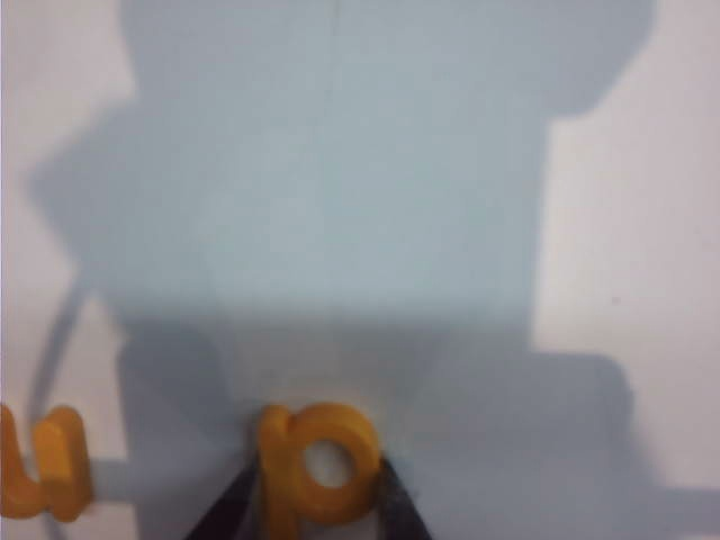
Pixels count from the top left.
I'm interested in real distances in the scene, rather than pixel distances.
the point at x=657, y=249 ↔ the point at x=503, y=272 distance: 2.6 cm
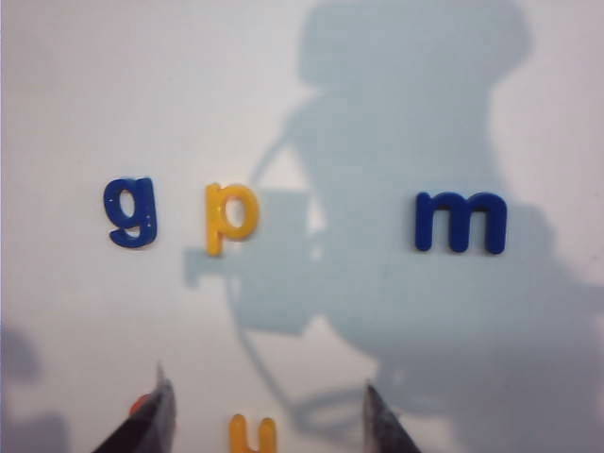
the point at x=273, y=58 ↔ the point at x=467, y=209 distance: 9.8 cm
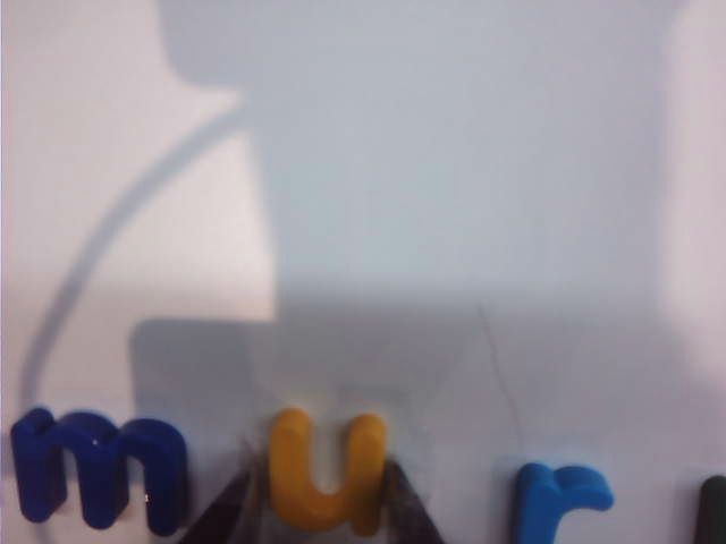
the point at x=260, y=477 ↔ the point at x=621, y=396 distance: 7.2 cm
